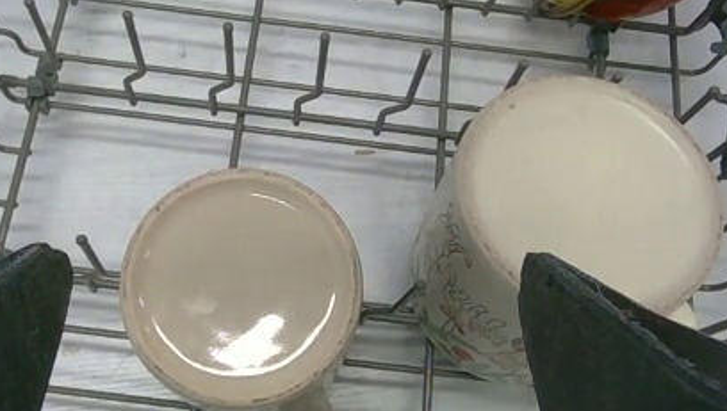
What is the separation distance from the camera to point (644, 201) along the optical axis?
0.952ft

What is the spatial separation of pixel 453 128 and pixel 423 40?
2.19 inches

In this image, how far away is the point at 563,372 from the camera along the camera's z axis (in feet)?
0.41

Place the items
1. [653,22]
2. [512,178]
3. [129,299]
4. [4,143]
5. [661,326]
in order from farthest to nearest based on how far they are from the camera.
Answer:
[653,22], [4,143], [512,178], [129,299], [661,326]

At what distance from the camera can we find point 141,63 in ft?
1.31

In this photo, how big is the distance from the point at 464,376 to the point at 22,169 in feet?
0.83

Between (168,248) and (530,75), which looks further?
(530,75)

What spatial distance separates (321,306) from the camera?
0.771 ft

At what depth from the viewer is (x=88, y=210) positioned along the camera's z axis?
16.18 inches

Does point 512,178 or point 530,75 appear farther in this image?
point 530,75

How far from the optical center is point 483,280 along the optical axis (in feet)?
0.95

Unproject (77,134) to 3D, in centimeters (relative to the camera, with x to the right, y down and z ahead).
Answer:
(-16.1, -4.0, 42.3)

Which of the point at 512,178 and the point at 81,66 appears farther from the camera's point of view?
the point at 81,66

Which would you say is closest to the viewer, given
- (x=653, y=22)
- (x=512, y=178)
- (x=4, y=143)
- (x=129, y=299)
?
(x=129, y=299)

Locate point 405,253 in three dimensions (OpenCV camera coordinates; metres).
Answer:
(0.022, 0.026, 0.422)

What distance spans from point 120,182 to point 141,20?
10.0cm

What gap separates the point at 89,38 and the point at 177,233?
0.814ft

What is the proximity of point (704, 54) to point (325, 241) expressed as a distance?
36.0 centimetres

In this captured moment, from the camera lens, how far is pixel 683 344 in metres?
0.10

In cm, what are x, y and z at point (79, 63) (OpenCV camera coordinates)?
(-16.3, -8.2, 42.9)

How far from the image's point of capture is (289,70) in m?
0.45

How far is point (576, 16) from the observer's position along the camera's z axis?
442 millimetres

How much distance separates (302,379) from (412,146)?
0.23 meters
